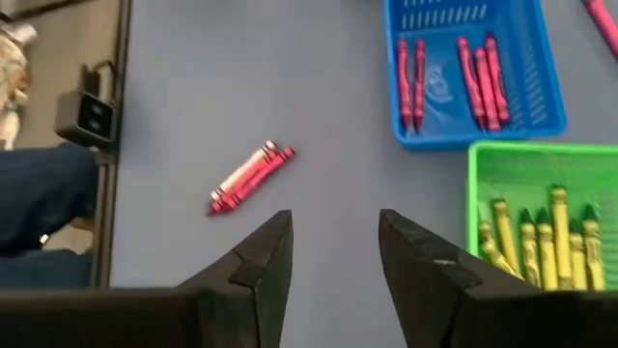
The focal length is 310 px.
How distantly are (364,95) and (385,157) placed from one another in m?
0.066

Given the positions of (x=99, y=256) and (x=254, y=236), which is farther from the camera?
(x=99, y=256)

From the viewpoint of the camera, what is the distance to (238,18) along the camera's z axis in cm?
36.2

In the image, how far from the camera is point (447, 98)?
0.284 meters

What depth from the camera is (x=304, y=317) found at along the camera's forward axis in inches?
10.23

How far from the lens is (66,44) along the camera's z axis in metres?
1.627

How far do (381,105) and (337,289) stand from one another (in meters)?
0.171

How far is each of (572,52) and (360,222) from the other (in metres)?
0.239

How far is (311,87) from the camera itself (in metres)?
0.318

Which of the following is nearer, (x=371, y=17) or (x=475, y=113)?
(x=475, y=113)

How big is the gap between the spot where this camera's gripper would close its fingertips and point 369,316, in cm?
17.5

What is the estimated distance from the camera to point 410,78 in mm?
295

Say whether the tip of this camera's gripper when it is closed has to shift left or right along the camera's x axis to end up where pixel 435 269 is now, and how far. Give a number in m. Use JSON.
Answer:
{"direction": "right", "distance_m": 0.017}

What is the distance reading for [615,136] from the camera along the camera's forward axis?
0.817 ft

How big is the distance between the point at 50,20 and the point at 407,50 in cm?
217.4

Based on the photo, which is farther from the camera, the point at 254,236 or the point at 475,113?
the point at 475,113

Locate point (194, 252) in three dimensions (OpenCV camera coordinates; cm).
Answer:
(-10.7, 7.6, 29.6)

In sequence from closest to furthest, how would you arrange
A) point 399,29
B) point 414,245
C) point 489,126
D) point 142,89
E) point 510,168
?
point 414,245 → point 510,168 → point 489,126 → point 399,29 → point 142,89

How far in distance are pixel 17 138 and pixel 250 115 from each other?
1.813m

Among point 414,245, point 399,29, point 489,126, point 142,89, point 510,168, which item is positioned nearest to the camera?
point 414,245

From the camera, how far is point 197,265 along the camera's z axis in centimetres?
29.2

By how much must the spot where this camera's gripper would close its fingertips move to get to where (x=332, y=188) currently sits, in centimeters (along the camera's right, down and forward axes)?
(1.2, -0.4, 17.6)

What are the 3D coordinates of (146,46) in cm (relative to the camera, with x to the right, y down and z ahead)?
(-19.7, -15.4, 38.1)

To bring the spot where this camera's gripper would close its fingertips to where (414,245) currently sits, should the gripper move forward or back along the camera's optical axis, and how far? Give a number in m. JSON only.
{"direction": "back", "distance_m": 0.033}

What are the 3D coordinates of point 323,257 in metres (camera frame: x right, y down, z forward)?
(0.014, 0.073, 0.270)

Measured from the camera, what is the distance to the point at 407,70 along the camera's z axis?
298 mm

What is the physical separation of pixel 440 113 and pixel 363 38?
0.112 m
